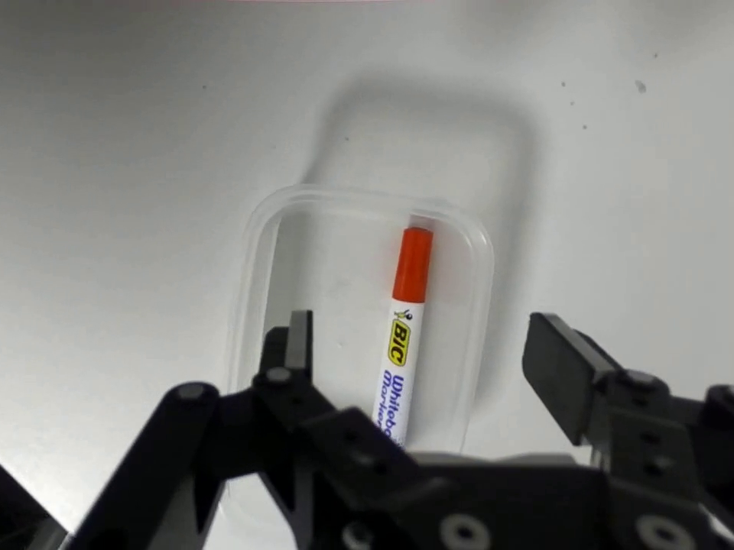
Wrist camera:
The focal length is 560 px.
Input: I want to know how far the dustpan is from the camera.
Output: I'd need a view that shows the dustpan, and this one doesn't.
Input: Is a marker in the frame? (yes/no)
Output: yes
